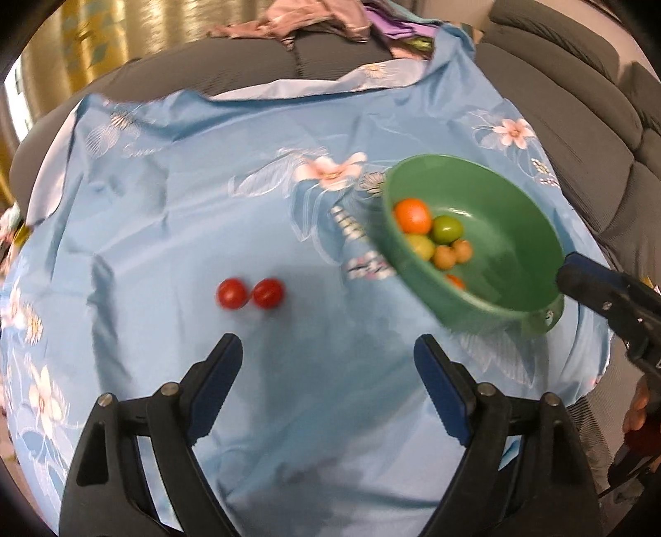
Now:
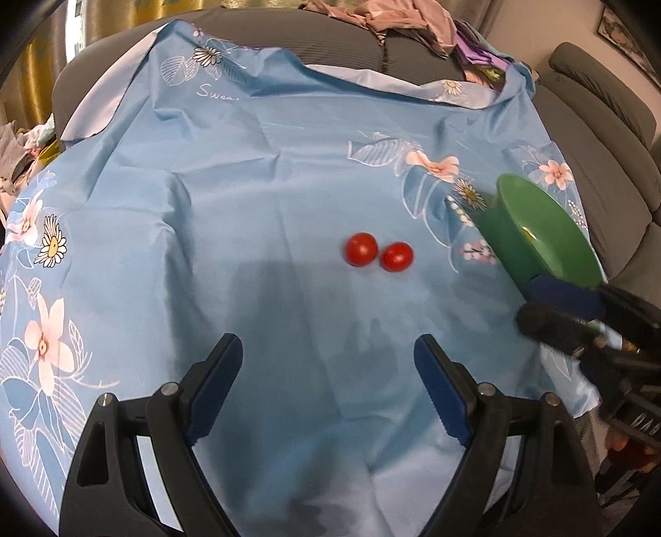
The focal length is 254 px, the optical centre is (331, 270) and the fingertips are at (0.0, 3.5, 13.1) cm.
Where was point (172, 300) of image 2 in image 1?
[98, 365]
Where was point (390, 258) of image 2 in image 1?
[259, 297]
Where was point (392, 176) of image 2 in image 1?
[280, 200]
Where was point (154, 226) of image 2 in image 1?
[84, 307]
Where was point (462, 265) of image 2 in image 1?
[348, 285]
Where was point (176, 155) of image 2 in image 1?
[102, 230]
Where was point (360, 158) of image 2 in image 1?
[244, 191]
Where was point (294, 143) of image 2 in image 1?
[184, 196]
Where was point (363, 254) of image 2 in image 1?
[229, 300]
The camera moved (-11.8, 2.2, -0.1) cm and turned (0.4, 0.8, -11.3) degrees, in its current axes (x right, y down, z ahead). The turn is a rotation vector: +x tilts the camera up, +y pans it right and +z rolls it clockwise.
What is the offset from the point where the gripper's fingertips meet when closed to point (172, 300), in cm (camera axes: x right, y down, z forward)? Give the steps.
Same point in image 1: (98, 365)
Lens distortion: too large to triangulate
Depth by eye ≈ 13.7 cm
Right of the camera ≈ -10.1 cm
Down from the camera ≈ 1.9 cm
Offset = (right, down, depth) - fingertips = (-10.1, 1.9, 13.7) - (0.0, 3.5, 13.1) = (-10.1, -1.6, 0.6) cm
Between the fingers? no
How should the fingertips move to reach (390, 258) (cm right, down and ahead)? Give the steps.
Same point in image 1: (259, 297)
Lens distortion: small
With the camera's turn undone = (259, 297) rotated by (-0.4, -0.8, 11.3) degrees = (251, 284)
Shift in x = 251 - 390 = -139 px
Pixels from centre = 251 - 331 = -80 px
Depth = (focal length · move right - pixels from centre · move ahead) / shift = (254 · (-11.8) - (-80) · (-0.1)) / (-139) = (-2997.2 - 8) / (-139) = -3005.2 / (-139) = 21.6 cm
Right of the camera = (x - centre x) · depth / focal length = (390 - 331) · 21.6 / 254 = 5.0 cm
Down from the camera = (y - centre y) · depth / focal length = (258 - 270) · 21.6 / 254 = -1.0 cm
Offset = (right, down, depth) - fingertips = (5.0, -1.0, 21.6) - (0.0, 3.5, 13.1) = (5.0, -4.5, 8.5) cm
Between the fingers? no
